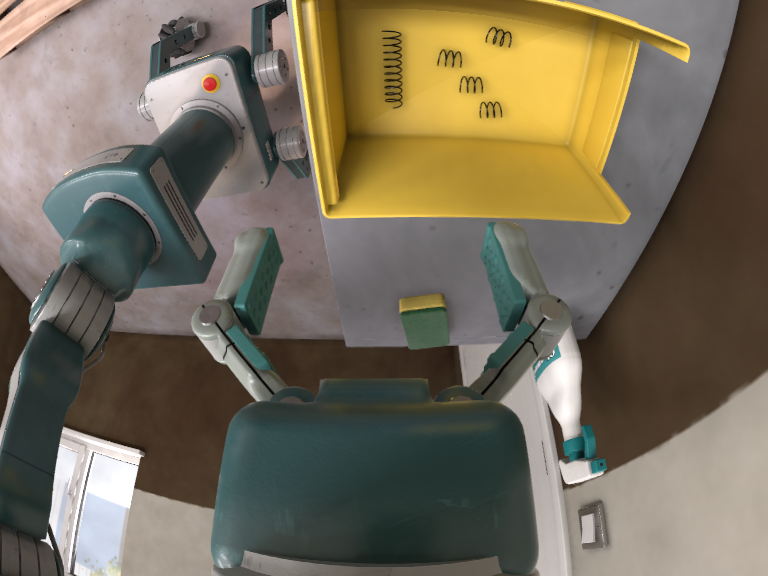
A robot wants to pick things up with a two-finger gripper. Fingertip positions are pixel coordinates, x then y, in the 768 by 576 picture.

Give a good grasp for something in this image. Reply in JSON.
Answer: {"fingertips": [[397, 320], [453, 313]]}

